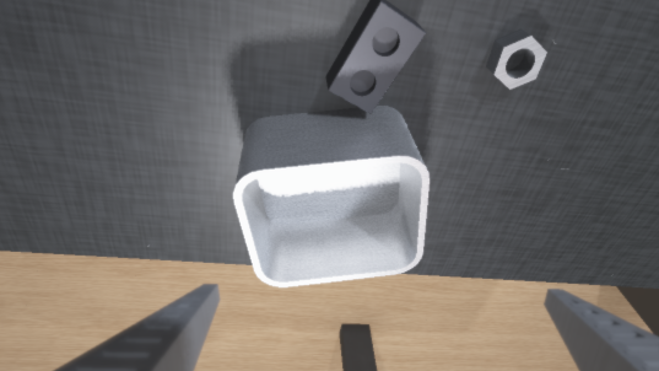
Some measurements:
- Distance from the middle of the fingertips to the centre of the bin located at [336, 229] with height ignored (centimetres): 10 centimetres
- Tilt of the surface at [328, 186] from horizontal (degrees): 0 degrees
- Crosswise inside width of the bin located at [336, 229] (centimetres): 10 centimetres
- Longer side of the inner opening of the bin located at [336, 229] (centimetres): 12 centimetres
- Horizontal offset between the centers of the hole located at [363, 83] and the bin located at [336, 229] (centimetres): 9 centimetres
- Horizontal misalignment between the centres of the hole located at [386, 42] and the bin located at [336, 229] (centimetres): 12 centimetres
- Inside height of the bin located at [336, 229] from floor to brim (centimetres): 7 centimetres
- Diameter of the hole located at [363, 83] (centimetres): 2 centimetres
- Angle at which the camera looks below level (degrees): 55 degrees
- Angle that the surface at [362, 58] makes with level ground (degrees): 0 degrees
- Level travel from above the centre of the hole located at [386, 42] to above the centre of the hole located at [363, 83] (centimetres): 3 centimetres
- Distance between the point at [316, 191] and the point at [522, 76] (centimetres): 18 centimetres
